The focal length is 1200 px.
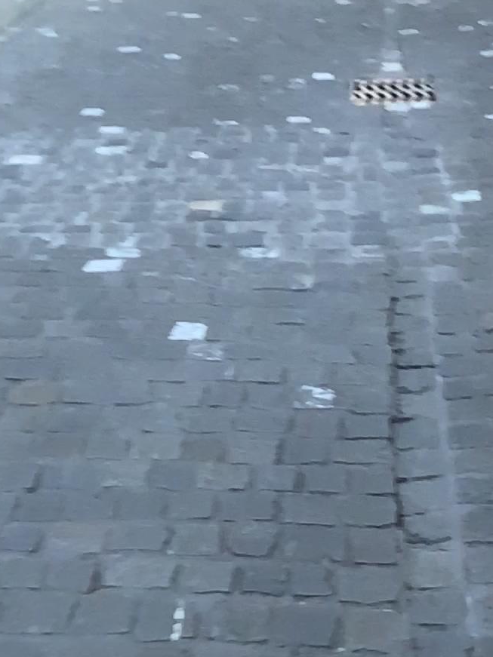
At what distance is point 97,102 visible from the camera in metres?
4.77

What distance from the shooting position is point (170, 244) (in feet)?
11.6

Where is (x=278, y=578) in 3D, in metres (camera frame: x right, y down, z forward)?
(0.05, 0.42, 2.10)

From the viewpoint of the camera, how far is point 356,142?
14.0 feet

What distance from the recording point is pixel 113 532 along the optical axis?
2.23 m

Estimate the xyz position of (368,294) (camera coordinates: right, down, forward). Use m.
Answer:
(0.32, -0.09, 3.16)

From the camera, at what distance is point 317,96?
473 cm

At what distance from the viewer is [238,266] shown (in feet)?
11.0

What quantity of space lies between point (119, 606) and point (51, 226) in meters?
1.89

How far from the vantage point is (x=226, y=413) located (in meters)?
2.63

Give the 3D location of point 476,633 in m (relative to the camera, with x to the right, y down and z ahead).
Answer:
(0.36, 0.47, 1.93)

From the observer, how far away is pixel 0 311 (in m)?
3.13

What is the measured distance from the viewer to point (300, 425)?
8.45 ft
